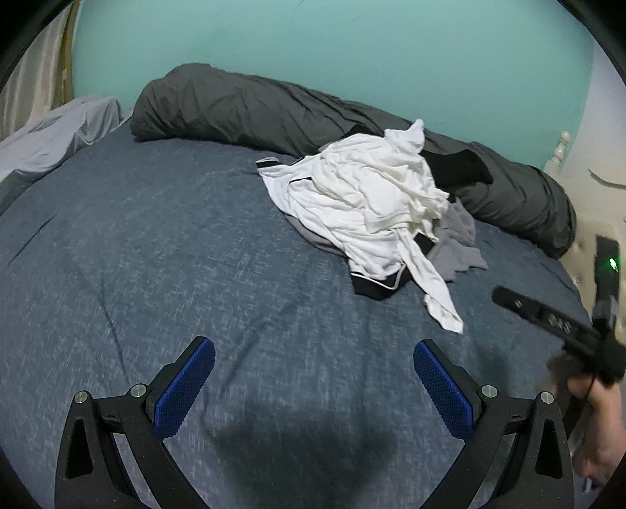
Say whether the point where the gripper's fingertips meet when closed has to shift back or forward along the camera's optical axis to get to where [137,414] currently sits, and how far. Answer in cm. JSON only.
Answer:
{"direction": "back", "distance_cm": 8.1}

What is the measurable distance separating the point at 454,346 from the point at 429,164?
498 mm

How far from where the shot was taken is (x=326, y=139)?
1.878 feet

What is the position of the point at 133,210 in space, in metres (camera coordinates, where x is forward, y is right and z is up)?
(0.358, -0.340, 0.107)

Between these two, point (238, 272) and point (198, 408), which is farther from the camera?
point (238, 272)

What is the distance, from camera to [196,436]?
173mm

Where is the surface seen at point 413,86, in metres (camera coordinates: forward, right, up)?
(0.656, 0.375, 0.669)

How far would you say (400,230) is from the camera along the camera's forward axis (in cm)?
42.0

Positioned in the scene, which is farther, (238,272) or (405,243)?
(405,243)

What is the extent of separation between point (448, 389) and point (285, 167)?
0.522 m

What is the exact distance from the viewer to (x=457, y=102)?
0.654 metres

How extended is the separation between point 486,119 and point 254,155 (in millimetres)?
923

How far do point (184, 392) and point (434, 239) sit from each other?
497 millimetres

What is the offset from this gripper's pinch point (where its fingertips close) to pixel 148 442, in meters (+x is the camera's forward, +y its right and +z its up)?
(-0.090, -0.044, -0.013)

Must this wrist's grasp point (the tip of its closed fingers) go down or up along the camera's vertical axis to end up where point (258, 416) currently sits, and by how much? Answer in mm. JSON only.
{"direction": "down", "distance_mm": 115}

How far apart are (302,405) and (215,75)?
2.839ft

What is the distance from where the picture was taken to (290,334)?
0.280m

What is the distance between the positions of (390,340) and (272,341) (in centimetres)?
15.7

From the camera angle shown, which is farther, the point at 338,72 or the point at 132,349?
the point at 338,72

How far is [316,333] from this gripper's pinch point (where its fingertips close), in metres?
0.167

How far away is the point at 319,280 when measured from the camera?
1.157ft

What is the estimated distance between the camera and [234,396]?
0.213 meters

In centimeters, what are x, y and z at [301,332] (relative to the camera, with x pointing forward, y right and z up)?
(28.5, -1.4, -7.9)

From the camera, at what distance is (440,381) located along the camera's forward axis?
0.260 feet

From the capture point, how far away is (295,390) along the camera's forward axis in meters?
0.234

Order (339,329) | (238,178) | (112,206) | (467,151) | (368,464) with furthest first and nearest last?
(467,151) → (238,178) → (112,206) → (339,329) → (368,464)

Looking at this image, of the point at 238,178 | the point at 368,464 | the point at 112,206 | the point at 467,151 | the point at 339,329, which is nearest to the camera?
the point at 368,464
